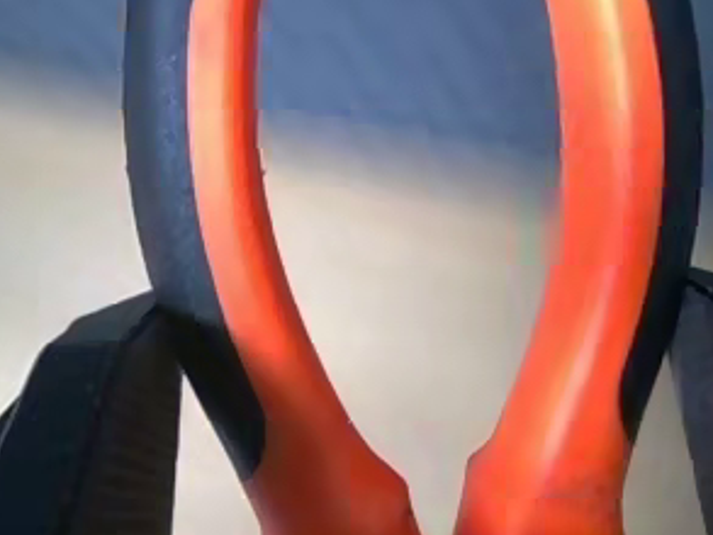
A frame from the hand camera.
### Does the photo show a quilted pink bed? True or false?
false

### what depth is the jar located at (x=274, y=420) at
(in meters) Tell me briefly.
I'd need a view that shows the jar, and this one doesn't.

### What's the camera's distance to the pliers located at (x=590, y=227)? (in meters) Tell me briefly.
Close to 0.088m.

